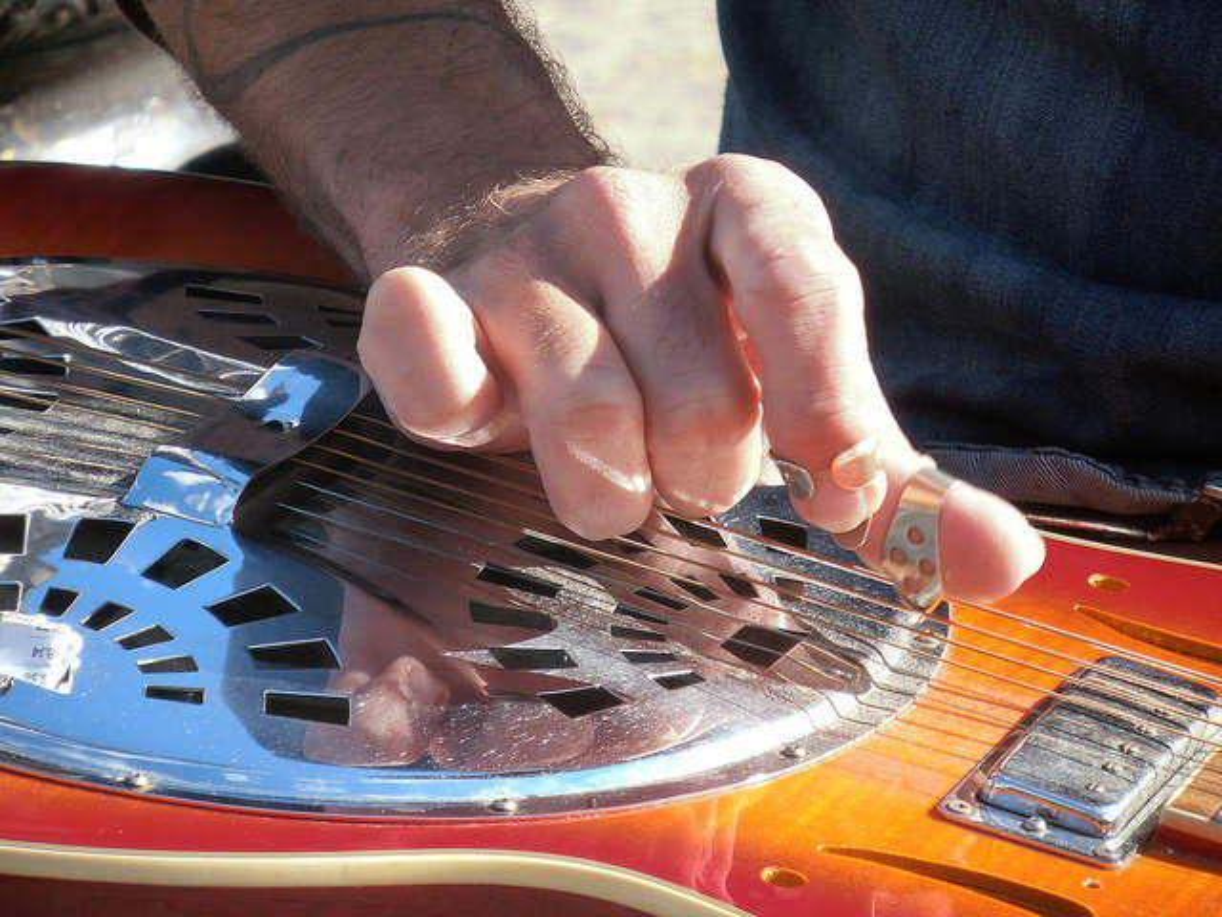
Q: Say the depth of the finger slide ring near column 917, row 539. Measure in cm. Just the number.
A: 43.9
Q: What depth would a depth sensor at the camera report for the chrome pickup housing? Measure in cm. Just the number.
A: 45.6
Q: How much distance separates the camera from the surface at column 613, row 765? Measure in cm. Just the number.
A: 45.9
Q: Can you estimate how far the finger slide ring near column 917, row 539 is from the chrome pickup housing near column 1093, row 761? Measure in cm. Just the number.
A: 6.0
